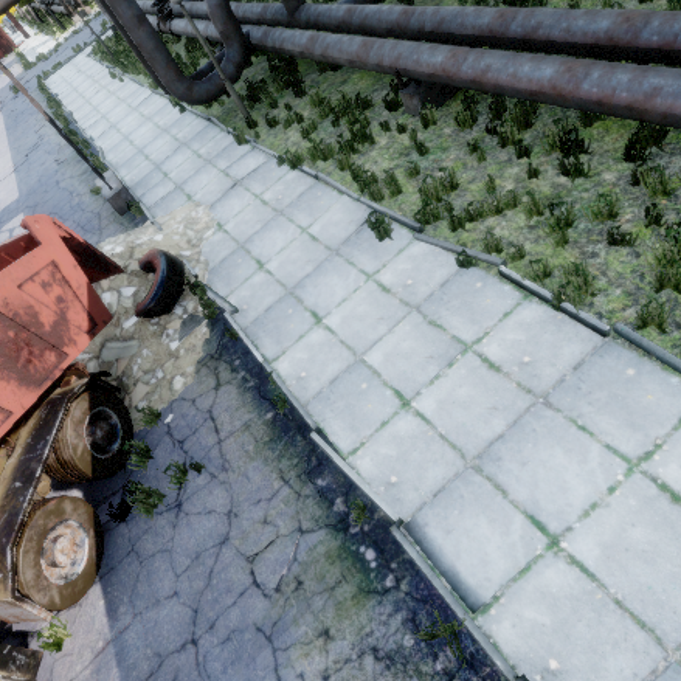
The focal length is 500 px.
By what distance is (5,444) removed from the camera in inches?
239

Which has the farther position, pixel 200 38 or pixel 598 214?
pixel 200 38

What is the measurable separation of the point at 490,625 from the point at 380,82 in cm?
1026

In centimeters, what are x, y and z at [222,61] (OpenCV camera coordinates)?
(-309, -730, 1217)

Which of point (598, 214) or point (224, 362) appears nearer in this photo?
point (598, 214)

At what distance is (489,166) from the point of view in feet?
26.0

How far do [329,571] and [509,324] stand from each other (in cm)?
345

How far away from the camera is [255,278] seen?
28.3ft

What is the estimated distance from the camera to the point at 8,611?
543cm

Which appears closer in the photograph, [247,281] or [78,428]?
[78,428]

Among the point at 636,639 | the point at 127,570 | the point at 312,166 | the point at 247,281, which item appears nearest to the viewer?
the point at 636,639

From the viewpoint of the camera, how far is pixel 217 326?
325 inches

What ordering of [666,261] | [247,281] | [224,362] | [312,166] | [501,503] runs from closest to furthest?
1. [501,503]
2. [666,261]
3. [224,362]
4. [247,281]
5. [312,166]

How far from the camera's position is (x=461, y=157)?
8302 mm

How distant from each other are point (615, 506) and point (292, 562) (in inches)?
125

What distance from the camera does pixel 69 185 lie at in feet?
50.9

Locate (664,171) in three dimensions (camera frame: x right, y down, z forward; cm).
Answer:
(371, -199, 611)

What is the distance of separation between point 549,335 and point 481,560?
2554 millimetres

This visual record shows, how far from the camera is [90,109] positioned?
65.7 ft

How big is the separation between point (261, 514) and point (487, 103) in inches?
305

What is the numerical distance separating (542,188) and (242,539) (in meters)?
6.11

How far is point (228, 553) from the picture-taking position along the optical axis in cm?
590

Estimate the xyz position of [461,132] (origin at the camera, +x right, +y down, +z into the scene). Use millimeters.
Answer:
(2058, -3628, 8673)
